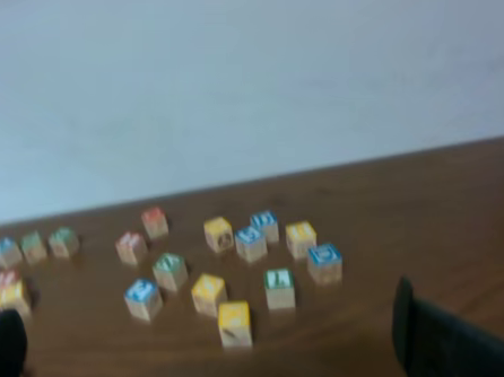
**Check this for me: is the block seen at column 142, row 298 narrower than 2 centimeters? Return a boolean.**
false

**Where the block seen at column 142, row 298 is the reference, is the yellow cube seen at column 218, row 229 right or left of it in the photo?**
right

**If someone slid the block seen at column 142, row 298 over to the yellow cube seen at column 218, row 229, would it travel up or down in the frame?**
up

